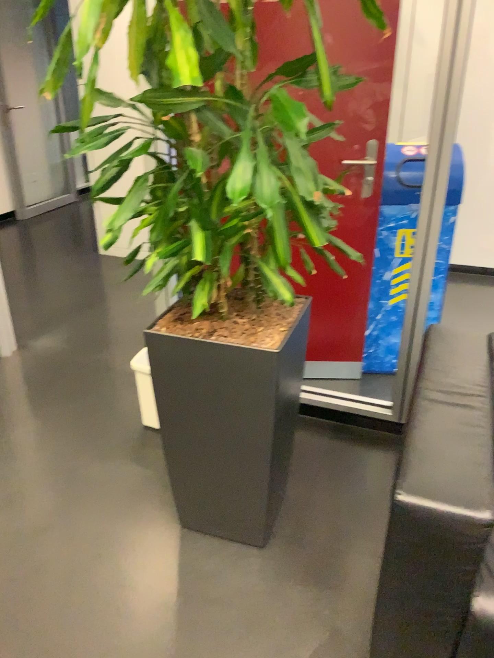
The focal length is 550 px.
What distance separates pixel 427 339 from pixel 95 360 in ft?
5.71

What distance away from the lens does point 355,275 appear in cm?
248

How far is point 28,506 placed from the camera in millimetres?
1928

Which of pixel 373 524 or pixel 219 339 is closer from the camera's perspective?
pixel 219 339

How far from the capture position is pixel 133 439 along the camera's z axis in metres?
2.28

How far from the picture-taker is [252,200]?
1.25 m

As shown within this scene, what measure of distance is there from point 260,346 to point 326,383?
1.32 m

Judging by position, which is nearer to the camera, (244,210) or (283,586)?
(244,210)

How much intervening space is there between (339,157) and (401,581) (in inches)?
64.8

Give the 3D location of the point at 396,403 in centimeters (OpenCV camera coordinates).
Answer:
(64, 35, 235)

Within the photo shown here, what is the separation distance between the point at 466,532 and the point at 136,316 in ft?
8.57

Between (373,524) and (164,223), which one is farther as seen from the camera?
(373,524)

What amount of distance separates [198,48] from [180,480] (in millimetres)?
1241

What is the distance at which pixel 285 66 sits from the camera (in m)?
1.43

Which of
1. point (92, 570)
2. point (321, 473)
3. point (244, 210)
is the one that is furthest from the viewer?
point (321, 473)

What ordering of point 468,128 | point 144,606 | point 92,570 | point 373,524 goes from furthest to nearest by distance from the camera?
point 468,128 → point 373,524 → point 92,570 → point 144,606

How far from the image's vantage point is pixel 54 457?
2.17 metres

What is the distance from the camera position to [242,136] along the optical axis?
1.24m

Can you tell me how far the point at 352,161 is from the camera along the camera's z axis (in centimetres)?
173

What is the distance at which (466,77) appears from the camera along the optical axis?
353cm

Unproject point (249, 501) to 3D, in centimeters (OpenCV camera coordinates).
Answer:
(1, 55, 168)

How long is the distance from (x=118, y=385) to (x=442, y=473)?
1.84m

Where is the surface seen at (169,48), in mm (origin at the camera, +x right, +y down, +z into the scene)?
(-156, -561, 1126)
